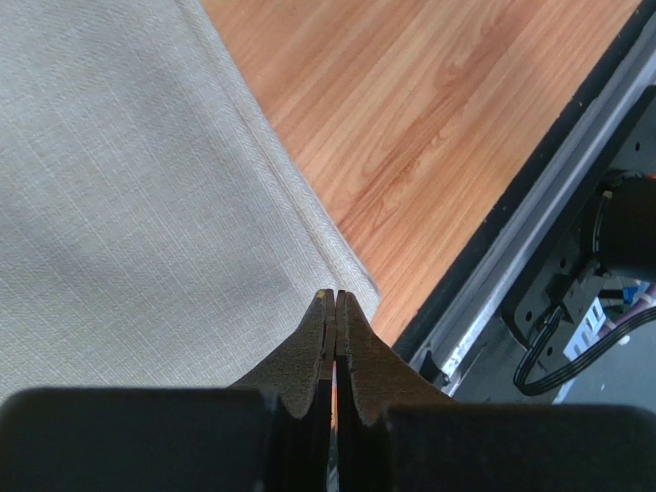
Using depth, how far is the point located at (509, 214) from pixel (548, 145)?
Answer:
About 4.8 centimeters.
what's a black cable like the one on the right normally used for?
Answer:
carrying power or signals
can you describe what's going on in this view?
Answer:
a grey piece of fabric is lying flat on a wood-grain tabletop, with dark gripper fingers closed together near its corner. off to the right, past the table's edge, there's a metal bar and some dark hardware with a black cable.
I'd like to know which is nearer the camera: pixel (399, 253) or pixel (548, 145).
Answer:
Pixel (399, 253).
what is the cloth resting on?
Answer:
the cloth is lying on a wood-grain tabletop.
